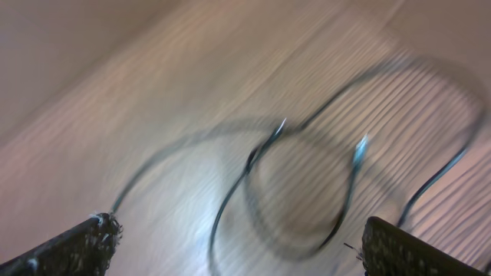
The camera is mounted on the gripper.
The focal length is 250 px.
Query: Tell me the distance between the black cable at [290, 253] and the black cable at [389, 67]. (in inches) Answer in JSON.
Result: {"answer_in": 10}
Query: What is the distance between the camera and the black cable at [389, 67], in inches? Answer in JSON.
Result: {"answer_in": 12}
